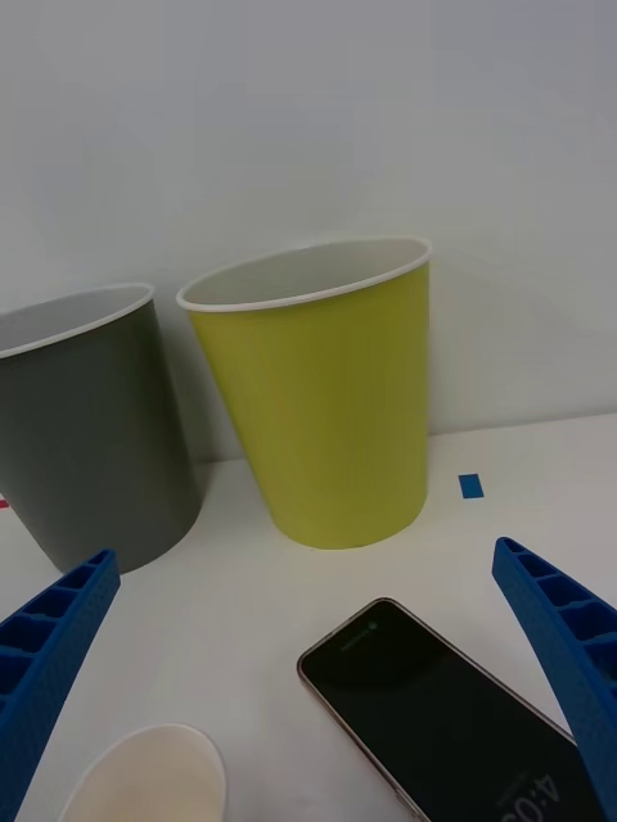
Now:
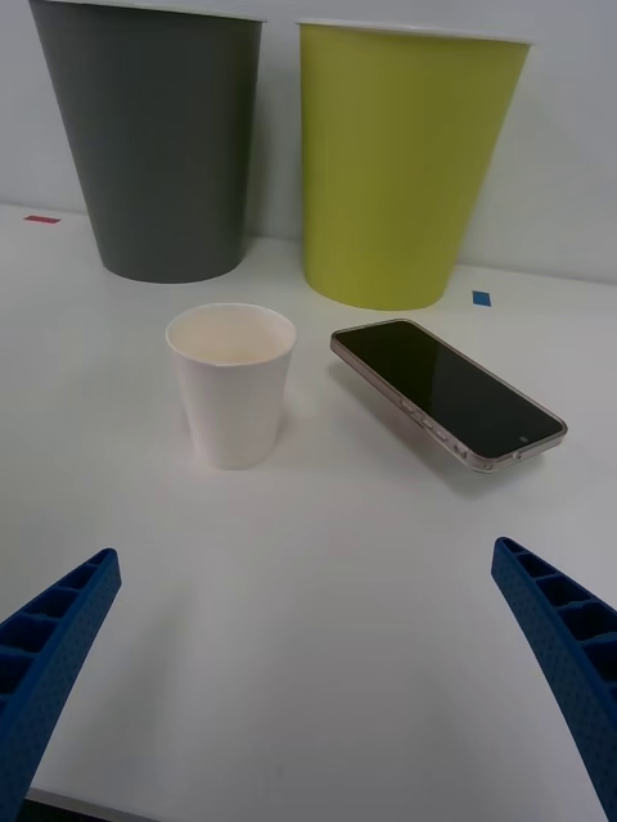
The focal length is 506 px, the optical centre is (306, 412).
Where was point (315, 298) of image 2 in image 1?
[285, 547]
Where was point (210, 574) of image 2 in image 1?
out of view
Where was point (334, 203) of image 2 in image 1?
[272, 456]
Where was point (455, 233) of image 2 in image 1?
[416, 443]
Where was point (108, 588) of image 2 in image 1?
on the gripper
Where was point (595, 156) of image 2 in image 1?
[541, 301]
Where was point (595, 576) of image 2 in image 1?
out of view
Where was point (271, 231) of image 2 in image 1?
[229, 453]
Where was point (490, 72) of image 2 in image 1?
[392, 305]
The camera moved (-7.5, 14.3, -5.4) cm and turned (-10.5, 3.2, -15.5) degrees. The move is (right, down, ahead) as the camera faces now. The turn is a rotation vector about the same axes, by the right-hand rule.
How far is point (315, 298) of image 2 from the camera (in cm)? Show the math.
In image 1: (285, 547)
Lens distortion: small
With the camera's turn undone = (285, 547) rotated by (10.5, -3.2, 15.5) degrees = (236, 439)
Disparity in y = 439 - 298 = 141 px
Pixels from centre = 439 - 412 = 27 px
Depth = (focal length × move down - pixels from centre × move ahead) / disparity = (506 × 14.3 - 27 × (-5.4)) / 141 = (7235.8 - (-145.8)) / 141 = 7381.6 / 141 = 52.4 cm
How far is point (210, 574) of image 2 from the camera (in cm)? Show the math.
In image 1: out of view, so can't triangulate
Depth ≈ 25.0 cm
